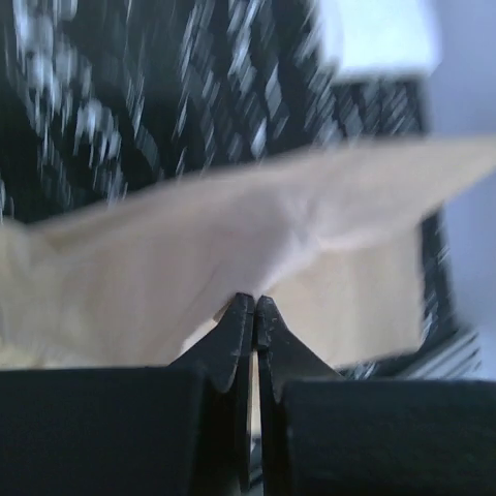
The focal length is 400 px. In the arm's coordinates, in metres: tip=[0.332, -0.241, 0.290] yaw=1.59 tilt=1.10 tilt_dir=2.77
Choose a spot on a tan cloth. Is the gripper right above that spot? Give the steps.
Tan cloth: pixel (102, 284)
Going straight down, the gripper lands at: (80, 294)
Offset right in the picture ≈ 0.018 m
Offset up in the picture ≈ 0.009 m
Picture right, in the arm's axes = (cos(yaw), sin(yaw)) = (cos(1.59), sin(1.59)) = (-0.019, 1.000)
Picture up, in the arm's axes = (-sin(yaw), cos(yaw)) = (-1.000, -0.019)
Move = offset right × picture right + offset up × picture up = 0.018 × (-0.019, 1.000) + 0.009 × (-1.000, -0.019) = (-0.009, 0.018) m
Target = tip + move = (0.332, -0.241) + (-0.009, 0.018) = (0.323, -0.223) m
Distance to move = √((-0.009)² + 0.018²) = 0.02012 m
Lined up (within 0.02 m)? 0.02012 ≥ 0.02, so no
